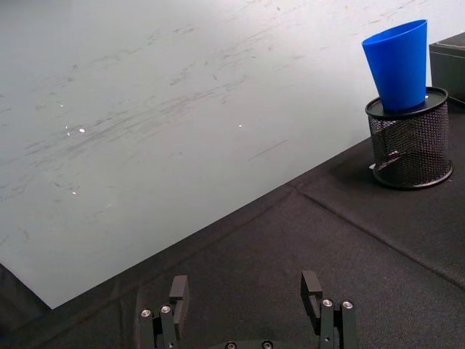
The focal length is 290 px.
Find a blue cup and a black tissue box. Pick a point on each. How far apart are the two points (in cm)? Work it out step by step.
Blue cup: pixel (394, 51), depth ≈ 29.5 cm
Black tissue box: pixel (446, 52), depth ≈ 48.2 cm
Gap across the image ≈ 20.8 cm
Depth gap = 48.2 - 29.5 = 18.7 cm
Total distance = √(gap across the image² + depth gap²) = √(20.8² + 18.7²) = 28.0 cm
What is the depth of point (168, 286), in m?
0.361
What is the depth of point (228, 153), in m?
0.723
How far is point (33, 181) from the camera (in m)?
0.612
